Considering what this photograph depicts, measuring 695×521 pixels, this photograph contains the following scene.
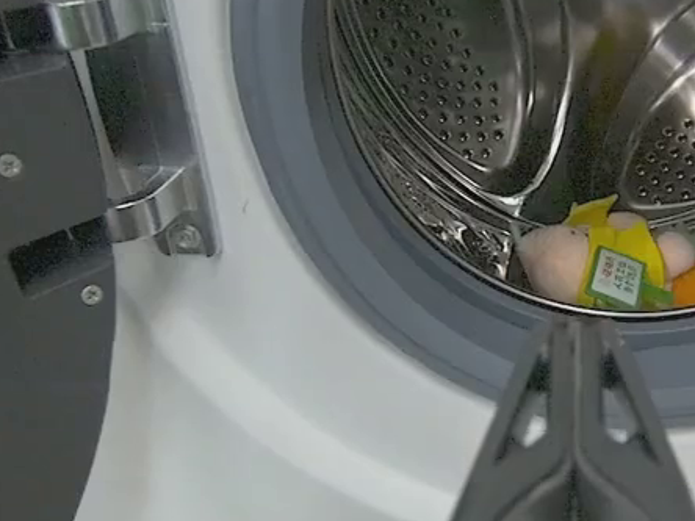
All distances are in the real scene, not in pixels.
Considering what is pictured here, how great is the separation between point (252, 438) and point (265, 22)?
19.9cm

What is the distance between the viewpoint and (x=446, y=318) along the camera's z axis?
0.38 meters

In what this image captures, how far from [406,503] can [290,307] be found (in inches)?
4.83

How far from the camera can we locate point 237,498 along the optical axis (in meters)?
0.43

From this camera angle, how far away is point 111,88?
1.126 ft

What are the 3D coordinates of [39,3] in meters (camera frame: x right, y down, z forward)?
(-0.097, -0.083, 0.292)

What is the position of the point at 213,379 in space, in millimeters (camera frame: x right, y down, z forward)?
(-62, 58, 401)

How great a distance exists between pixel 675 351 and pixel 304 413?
0.642ft

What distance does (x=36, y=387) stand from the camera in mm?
320

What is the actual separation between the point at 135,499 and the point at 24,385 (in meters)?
0.15

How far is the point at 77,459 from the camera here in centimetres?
34.1

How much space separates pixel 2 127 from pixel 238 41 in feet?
0.29

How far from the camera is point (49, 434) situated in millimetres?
329

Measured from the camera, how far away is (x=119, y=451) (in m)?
0.43

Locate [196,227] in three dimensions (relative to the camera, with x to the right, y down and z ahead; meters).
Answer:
(-0.063, -0.013, 0.370)

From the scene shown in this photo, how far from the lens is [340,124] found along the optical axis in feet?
1.20

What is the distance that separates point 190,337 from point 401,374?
9.8cm

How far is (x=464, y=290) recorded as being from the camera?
16.49 inches
